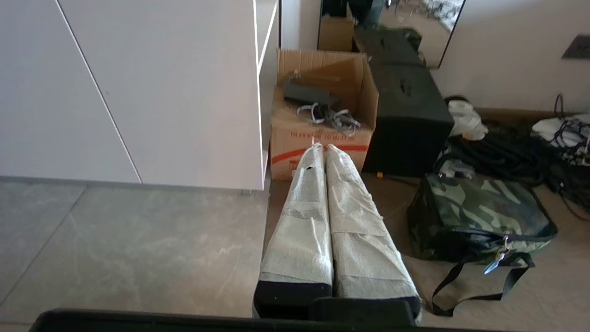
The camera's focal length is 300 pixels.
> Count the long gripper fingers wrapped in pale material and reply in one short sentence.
There are two wrapped gripper fingers.
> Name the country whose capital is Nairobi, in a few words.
Kenya
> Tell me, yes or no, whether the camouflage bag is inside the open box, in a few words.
No, it's on the floor.
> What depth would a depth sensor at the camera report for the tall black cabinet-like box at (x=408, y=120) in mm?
907
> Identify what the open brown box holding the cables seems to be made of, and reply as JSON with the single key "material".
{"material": "cardboard"}
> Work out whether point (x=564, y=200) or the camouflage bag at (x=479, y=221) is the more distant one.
point (x=564, y=200)
